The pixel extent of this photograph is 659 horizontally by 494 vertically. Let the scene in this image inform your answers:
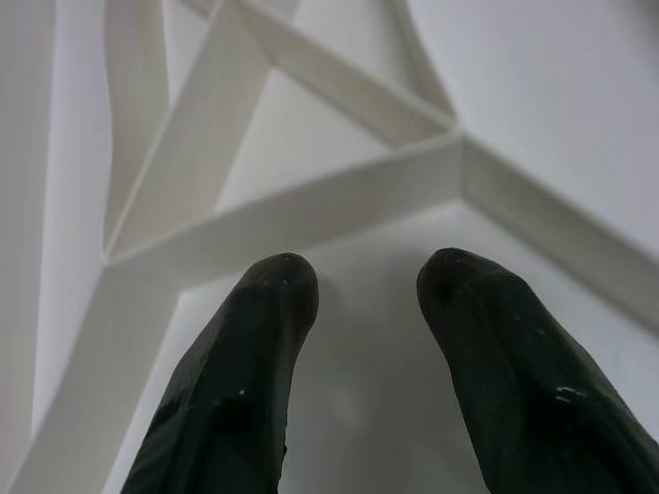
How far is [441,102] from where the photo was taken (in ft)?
0.365

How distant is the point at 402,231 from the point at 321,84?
61 millimetres

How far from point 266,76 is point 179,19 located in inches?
1.98

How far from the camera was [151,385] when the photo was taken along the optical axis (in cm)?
14.3

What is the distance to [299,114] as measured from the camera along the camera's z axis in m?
0.149

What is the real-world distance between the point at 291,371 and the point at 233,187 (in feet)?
0.276

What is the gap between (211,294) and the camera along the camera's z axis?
0.141 m

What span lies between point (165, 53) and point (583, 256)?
169 millimetres

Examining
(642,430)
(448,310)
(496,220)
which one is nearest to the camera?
(642,430)

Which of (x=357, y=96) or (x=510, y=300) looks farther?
(x=357, y=96)

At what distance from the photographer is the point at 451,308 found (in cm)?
8.1

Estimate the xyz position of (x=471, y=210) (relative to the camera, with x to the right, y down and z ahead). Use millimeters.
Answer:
(37, -9, 114)

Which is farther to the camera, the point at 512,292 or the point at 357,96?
the point at 357,96

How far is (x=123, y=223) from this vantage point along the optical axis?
13.6 cm

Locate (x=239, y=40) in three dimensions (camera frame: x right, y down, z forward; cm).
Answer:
(-3.5, -7.5, 15.4)

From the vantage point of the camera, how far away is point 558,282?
0.101 m

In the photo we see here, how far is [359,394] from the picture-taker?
9.4 cm

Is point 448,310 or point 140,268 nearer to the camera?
point 448,310

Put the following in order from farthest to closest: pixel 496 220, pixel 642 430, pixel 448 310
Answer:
pixel 496 220 > pixel 448 310 > pixel 642 430

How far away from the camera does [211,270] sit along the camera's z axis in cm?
13.9

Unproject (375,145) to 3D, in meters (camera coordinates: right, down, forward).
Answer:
(0.012, -0.030, 0.127)

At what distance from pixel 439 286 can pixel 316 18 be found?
10.8 centimetres

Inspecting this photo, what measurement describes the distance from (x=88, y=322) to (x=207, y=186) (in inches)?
2.26
